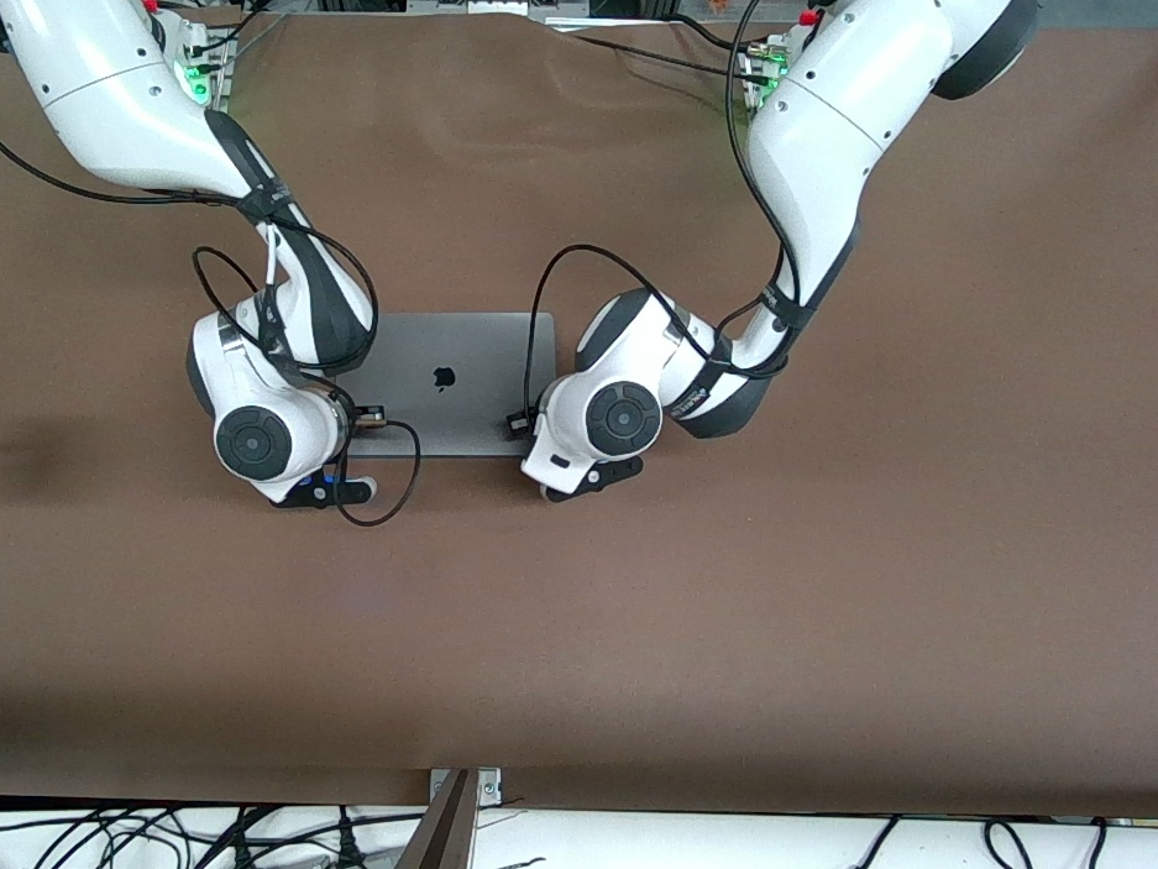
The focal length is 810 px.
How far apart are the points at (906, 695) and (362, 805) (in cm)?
67.6
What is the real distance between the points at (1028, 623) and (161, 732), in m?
1.09
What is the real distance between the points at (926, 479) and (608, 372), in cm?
60.7
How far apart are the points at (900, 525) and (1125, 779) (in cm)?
37.7
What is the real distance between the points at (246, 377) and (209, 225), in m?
0.57
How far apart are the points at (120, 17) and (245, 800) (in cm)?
83.0
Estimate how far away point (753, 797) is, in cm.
95.7
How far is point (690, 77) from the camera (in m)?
1.29
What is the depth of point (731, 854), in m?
0.94
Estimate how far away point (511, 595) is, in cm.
103.1
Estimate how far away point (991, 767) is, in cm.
96.7
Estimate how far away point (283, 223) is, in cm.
71.2
